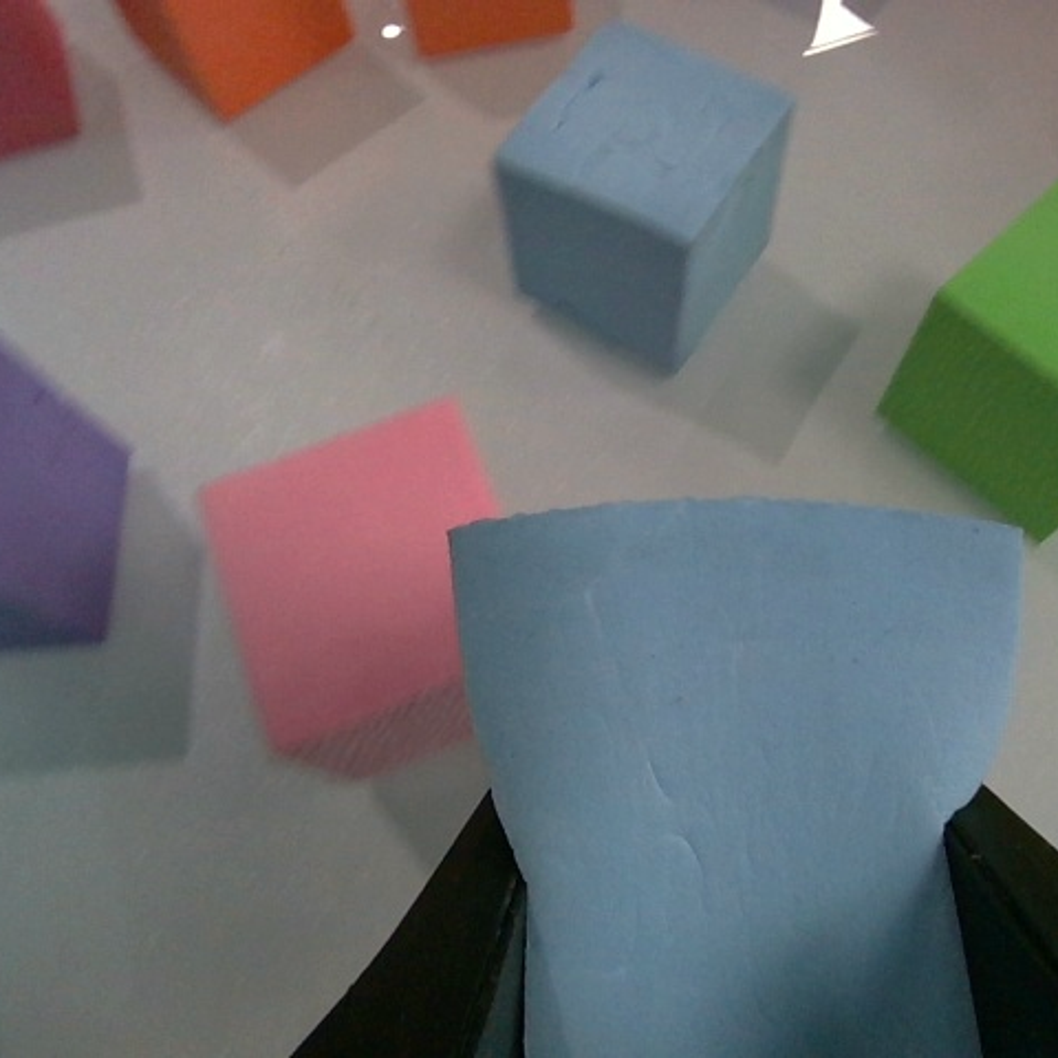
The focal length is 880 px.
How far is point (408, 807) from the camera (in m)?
0.224
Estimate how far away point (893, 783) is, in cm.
8.0
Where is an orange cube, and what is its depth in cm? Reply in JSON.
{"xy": [234, 49], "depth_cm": 29.2}
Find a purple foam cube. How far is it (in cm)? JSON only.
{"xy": [18, 474], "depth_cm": 20.3}
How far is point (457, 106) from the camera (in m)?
0.316
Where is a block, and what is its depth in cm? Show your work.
Location: (642, 166)
Opposite edges: (564, 314), (710, 62)
Apparent span = sqrt((710 - 564)**2 + (314 - 62)**2) = 291 px
Physical span ~ 8.0 cm
Depth = focal length * physical span / apparent span = 880 * 8.0 / 291 = 24.2 cm
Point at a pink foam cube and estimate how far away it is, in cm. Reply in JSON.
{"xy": [327, 538], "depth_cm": 18.2}
